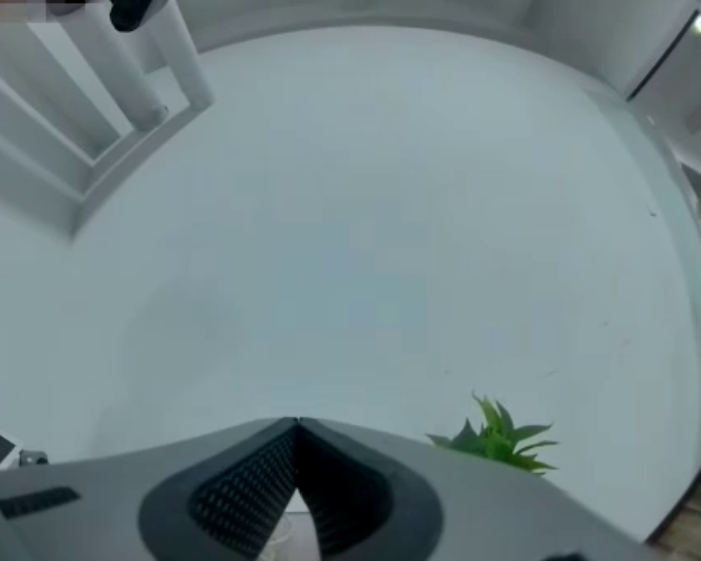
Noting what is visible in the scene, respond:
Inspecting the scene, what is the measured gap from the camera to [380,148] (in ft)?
2.037

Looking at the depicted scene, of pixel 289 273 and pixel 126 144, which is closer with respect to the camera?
pixel 289 273

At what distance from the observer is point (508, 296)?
1.746ft

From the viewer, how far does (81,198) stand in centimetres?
50.8

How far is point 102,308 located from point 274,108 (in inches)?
29.59

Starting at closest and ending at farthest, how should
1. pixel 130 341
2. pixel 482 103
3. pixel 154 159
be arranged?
pixel 130 341
pixel 154 159
pixel 482 103

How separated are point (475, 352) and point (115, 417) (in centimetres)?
82.6

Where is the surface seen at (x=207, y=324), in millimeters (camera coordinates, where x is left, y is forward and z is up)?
(297, 450, -91)

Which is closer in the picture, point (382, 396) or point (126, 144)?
point (382, 396)

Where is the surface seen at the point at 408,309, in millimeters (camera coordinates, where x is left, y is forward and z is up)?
(-118, 501, -58)

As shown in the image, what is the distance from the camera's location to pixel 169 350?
42.4 centimetres

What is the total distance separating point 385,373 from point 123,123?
3.787 feet

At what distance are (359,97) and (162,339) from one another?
866mm

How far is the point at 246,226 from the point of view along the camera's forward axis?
0.523 m

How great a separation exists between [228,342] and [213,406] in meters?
0.137

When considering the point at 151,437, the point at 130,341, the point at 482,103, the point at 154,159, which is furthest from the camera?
the point at 482,103

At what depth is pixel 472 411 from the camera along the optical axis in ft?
1.484

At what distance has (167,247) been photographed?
0.490 m

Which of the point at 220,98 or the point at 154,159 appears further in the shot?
the point at 220,98

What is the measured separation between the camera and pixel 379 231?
1.792ft

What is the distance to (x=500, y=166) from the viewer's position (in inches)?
25.59

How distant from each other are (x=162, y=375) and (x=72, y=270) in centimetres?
47.2

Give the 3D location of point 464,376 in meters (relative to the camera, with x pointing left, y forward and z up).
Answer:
(-0.235, 0.472, -0.189)
